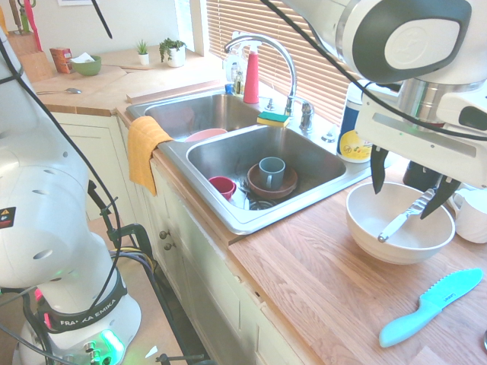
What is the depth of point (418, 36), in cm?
28.3
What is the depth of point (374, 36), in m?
0.287
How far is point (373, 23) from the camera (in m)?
0.284
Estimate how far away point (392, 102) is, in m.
0.418
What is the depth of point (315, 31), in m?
0.404
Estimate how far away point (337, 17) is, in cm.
33.7
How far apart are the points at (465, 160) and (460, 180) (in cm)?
3.7
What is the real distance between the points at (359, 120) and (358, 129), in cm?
1.6
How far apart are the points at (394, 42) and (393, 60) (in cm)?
1.7
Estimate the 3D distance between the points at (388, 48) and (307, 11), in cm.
13.9
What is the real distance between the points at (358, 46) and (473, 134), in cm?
17.3
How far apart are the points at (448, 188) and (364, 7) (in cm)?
26.8
